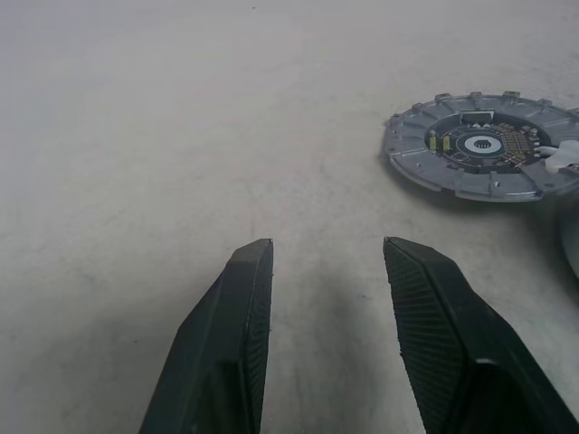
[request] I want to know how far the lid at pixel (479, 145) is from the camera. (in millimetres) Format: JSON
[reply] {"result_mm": 149}
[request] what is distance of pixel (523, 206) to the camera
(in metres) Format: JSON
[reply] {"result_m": 0.140}
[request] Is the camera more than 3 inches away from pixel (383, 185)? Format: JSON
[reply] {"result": true}
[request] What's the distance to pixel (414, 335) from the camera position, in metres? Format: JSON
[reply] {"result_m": 0.084}
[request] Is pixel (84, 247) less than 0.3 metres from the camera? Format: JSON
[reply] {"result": true}
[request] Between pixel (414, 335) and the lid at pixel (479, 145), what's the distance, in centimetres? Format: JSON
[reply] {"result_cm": 10.1}
